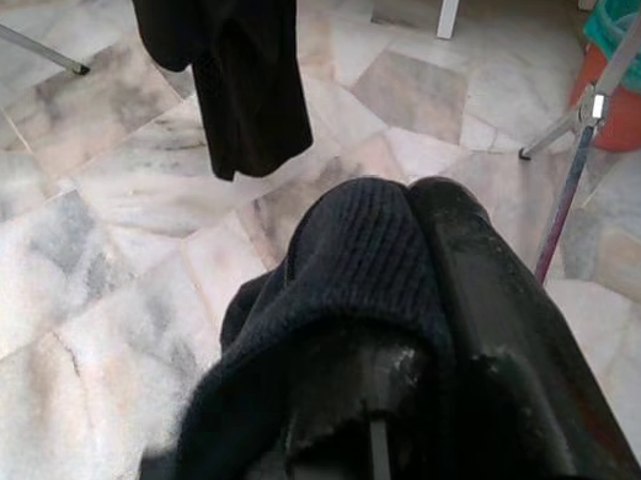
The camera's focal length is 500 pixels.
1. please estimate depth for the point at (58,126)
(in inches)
The point at (58,126) sits about 43.9 in away.
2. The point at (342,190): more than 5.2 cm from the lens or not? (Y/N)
Y
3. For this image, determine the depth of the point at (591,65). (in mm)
Its depth is about 978 mm.
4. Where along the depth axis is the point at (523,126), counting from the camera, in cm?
About 110.3 cm.
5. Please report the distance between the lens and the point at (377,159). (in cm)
The point at (377,159) sits about 104.9 cm away.
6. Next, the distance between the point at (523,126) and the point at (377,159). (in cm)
approx 35.5 cm
